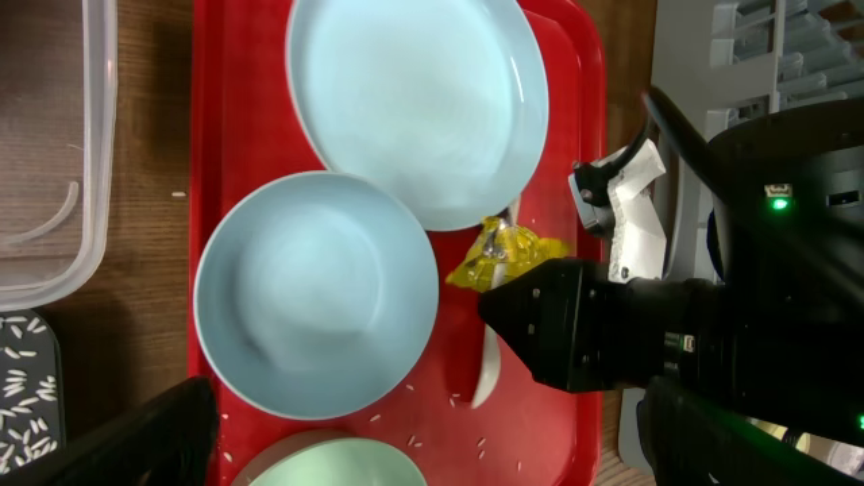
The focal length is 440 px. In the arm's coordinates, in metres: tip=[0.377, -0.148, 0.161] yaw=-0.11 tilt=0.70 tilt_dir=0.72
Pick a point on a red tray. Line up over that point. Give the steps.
Red tray: at (209, 135)
Where the gripper would land: (277, 312)
Offset right in the image ~ -0.037 m
Offset up in the image ~ 0.093 m
Image right, in the arm's axes = (cos(yaw), sin(yaw)) = (cos(-0.11), sin(-0.11)) = (0.994, -0.110)
Image up, in the arm's axes = (-sin(yaw), cos(yaw)) = (0.110, 0.994)
Move = offset right * image right + offset up * image up = -0.037 * (0.994, -0.110) + 0.093 * (0.110, 0.994) = (-0.027, 0.097) m
Goal = tip + move = (0.377, -0.148) + (-0.027, 0.097) = (0.350, -0.051) m
Distance to move = sqrt((-0.027)**2 + 0.097**2) = 0.101 m
Lined up already (within 0.02 m)? 0.101 >= 0.02, so no
